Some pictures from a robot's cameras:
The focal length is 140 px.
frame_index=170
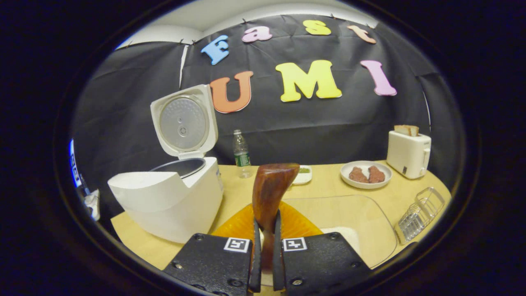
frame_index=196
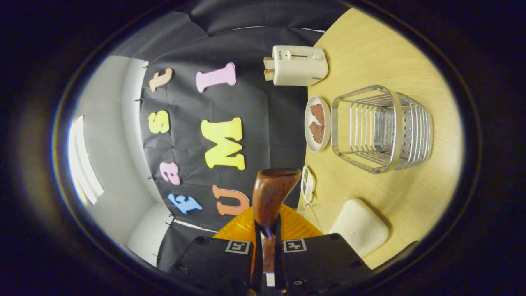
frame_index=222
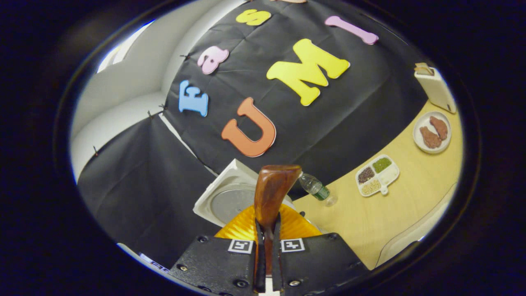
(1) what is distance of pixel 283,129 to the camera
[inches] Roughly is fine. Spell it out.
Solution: twenty-eight inches
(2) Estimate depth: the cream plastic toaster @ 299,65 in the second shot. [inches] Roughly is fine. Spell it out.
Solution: eleven inches
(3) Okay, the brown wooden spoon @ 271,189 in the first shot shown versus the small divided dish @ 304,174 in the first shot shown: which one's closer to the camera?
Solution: the brown wooden spoon
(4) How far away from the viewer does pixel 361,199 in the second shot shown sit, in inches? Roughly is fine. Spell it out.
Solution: nine inches
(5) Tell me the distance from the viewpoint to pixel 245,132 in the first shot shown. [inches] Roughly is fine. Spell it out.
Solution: thirty-three inches
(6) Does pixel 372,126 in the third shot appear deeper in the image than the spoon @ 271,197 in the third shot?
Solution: yes
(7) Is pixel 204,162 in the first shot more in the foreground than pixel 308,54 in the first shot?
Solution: yes
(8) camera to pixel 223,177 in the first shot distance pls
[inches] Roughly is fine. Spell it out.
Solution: twenty-three inches
